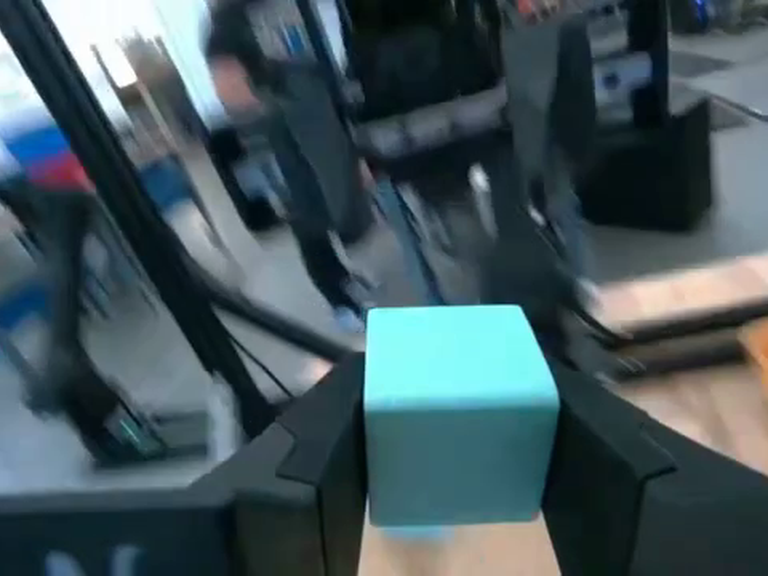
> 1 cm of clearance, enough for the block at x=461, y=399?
no
